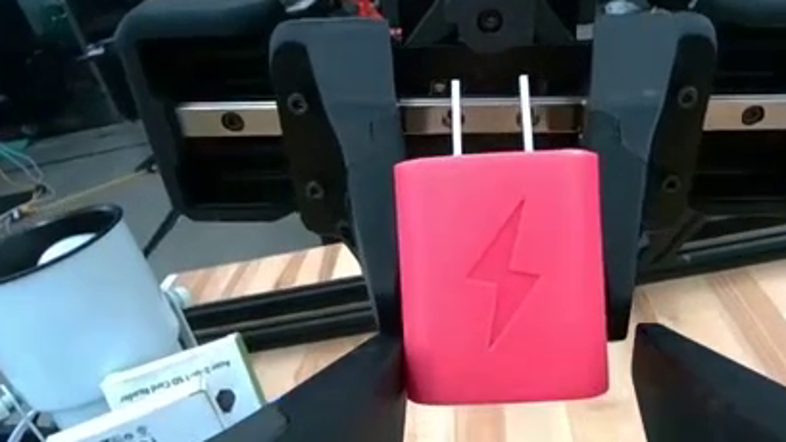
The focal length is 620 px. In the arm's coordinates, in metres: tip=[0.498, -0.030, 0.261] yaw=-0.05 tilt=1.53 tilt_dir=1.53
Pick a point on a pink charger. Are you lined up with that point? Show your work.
Pink charger: pixel (500, 277)
Spot straight below the gripper: (526, 352)
Gap right in the picture ~ -0.002 m
Gap up in the picture ~ -0.008 m, after correcting for the viewing angle (in raw pixels, the point is above the landing spot)
Picture right, in the arm's axes = (cos(yaw), sin(yaw)) = (cos(-0.05), sin(-0.05)) = (0.999, -0.050)
Picture up, in the arm's axes = (-sin(yaw), cos(yaw)) = (0.050, 0.999)
Move = gap right * picture right + gap up * picture up = -0.002 * (0.999, -0.050) + (-0.008) * (0.050, 0.999) = (-0.002, -0.008) m
New position = tip + move = (0.498, -0.030) + (-0.002, -0.008) = (0.496, -0.038) m
Length of the move = sqrt((-0.002)**2 + (-0.008)**2) = 0.008 m
Lined up (within 0.02 m)? 0.008 < 0.02, so yes
